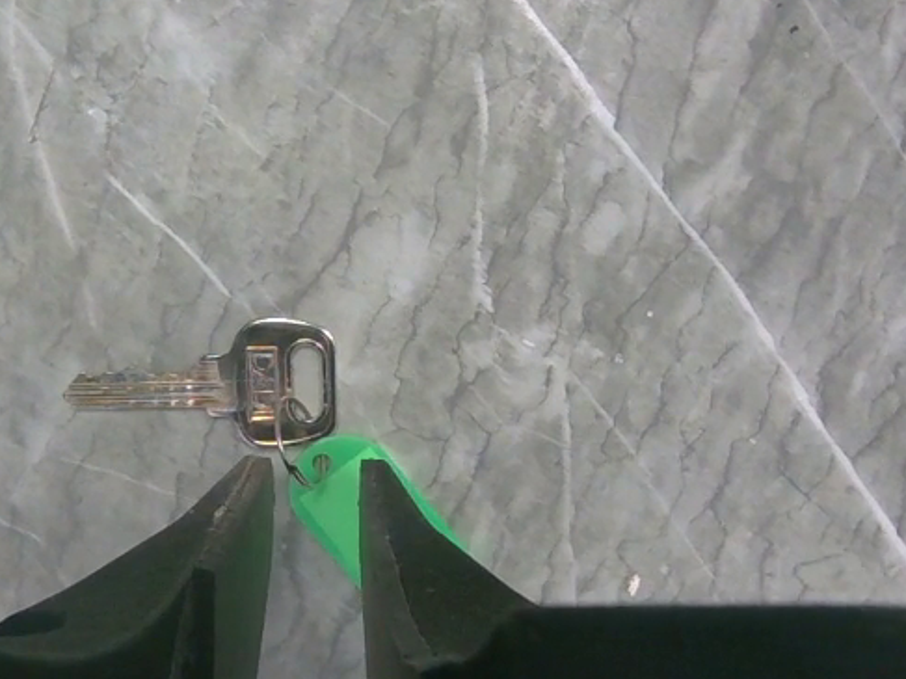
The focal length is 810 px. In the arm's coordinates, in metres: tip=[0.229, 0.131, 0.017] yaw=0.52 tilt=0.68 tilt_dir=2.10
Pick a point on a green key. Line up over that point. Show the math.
Green key: at (272, 387)
Where the gripper would land: (312, 461)
Gap right in the picture ≈ -0.007 m
Gap up in the picture ≈ 0.016 m
Picture right, in the arm's axes = (cos(yaw), sin(yaw)) = (cos(0.52), sin(0.52)) = (0.868, 0.497)
Picture up, in the arm's axes = (-sin(yaw), cos(yaw)) = (-0.497, 0.868)
Move = gap right · picture right + gap up · picture up = -0.007 · (0.868, 0.497) + 0.016 · (-0.497, 0.868) = (-0.014, 0.010) m
Target = tip + move = (0.229, 0.131) + (-0.014, 0.010) = (0.215, 0.141) m
Length of the move = √((-0.014)² + 0.010²) = 0.017 m
Already lined up (within 0.02 m)? 0.017 < 0.02, so yes
